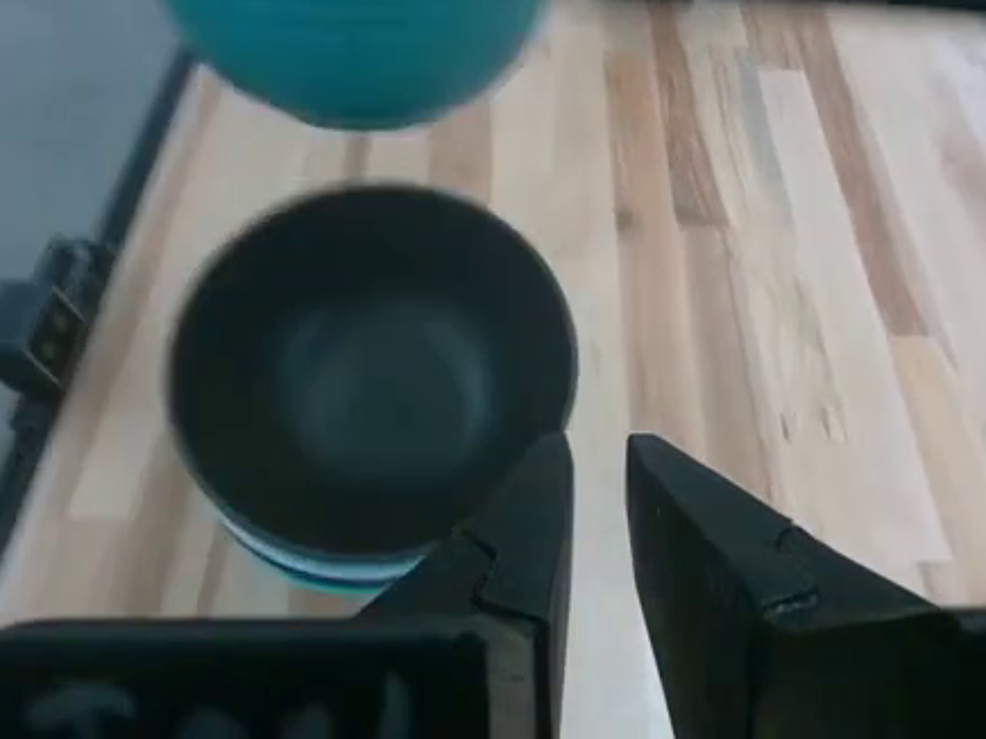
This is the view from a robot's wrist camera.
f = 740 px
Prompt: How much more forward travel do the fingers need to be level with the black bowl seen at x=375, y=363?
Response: Roughly 7.9 in.

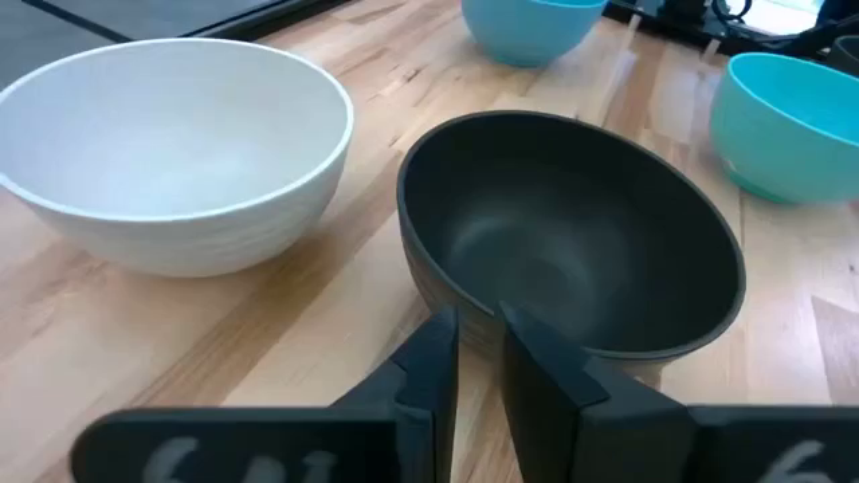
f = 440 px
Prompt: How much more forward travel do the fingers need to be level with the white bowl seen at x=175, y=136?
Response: Roughly 6.4 in.

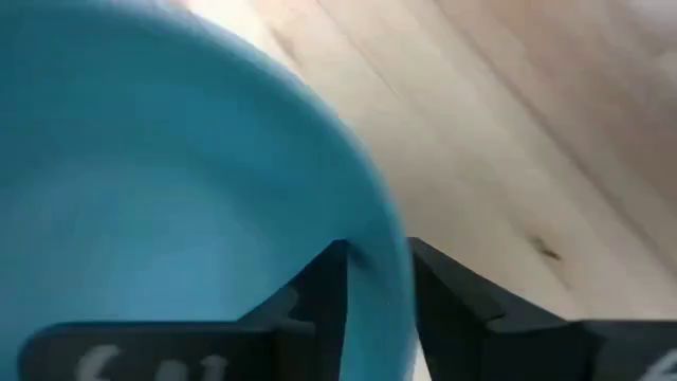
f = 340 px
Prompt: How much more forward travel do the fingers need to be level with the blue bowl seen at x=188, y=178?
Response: Roughly 1.1 in.

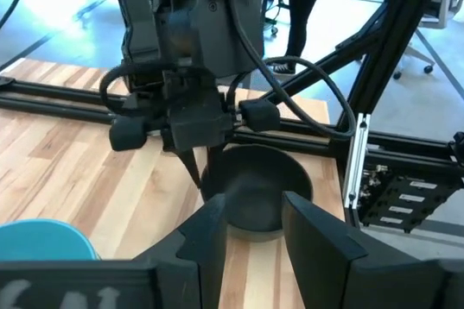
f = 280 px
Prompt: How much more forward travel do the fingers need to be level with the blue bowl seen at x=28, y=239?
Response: Roughly 4.9 in.

